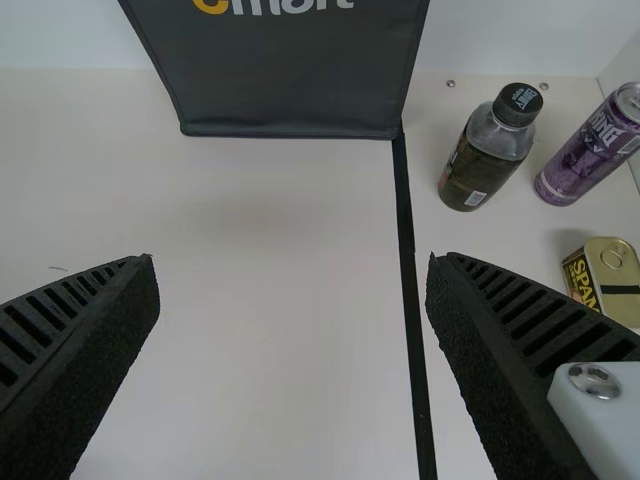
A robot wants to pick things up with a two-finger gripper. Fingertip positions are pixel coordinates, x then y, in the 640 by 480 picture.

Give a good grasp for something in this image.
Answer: [[467, 102], [547, 142]]

